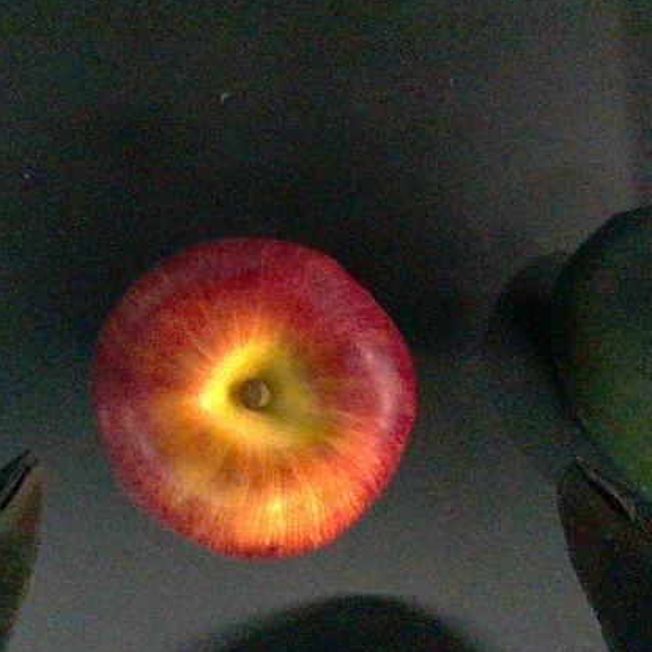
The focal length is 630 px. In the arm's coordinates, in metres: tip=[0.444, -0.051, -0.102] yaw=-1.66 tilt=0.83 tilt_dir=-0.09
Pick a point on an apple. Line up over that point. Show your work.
Apple: pixel (254, 381)
Spot straight below the gripper: (284, 492)
Error right in the image ≈ -0.006 m
Error up in the image ≈ 0.024 m
Image right, in the arm's axes = (cos(yaw), sin(yaw)) = (cos(-1.66), sin(-1.66)) = (-0.089, -0.996)
Image up, in the arm's axes = (-sin(yaw), cos(yaw)) = (0.996, -0.089)
Move = error right * image right + error up * image up = -0.006 * (-0.089, -0.996) + 0.024 * (0.996, -0.089) = (0.024, 0.004) m
Goal = tip + move = (0.444, -0.051) + (0.024, 0.004) = (0.468, -0.047) m
Length of the move = sqrt(0.024^2 + 0.004^2) = 0.024 m
Lined up already (within 0.02 m)? 0.024 >= 0.02, so no
